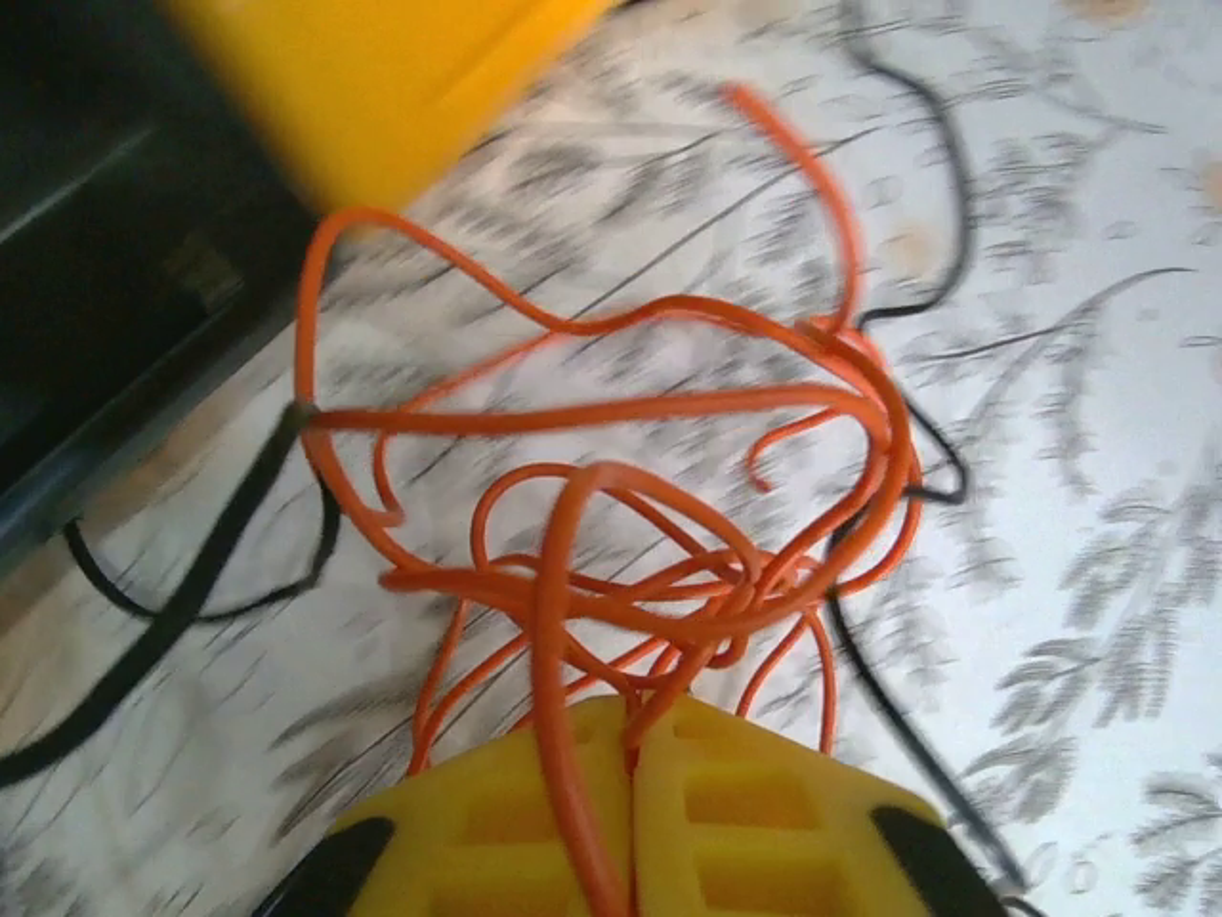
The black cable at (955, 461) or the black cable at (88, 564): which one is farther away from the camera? the black cable at (955, 461)
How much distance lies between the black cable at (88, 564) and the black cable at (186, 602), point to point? 1.4 centimeters
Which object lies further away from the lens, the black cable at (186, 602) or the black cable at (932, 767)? the black cable at (932, 767)
